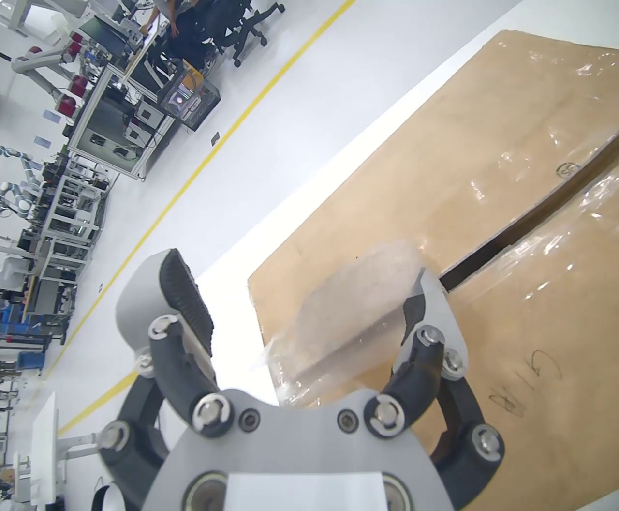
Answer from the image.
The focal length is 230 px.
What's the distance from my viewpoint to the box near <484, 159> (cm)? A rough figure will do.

roughly 15 centimeters

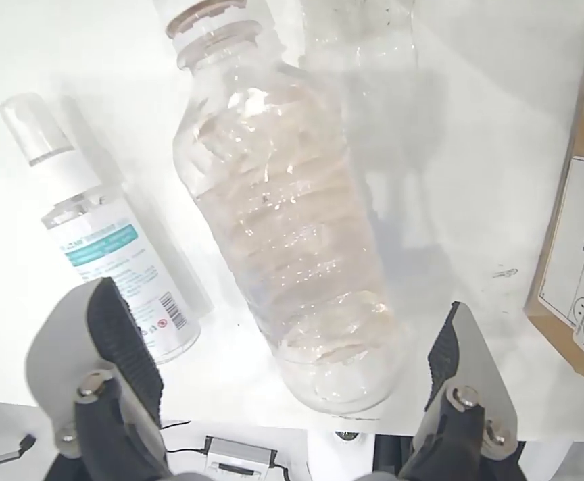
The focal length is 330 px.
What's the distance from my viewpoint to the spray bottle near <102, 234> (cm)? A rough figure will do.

roughly 15 centimeters

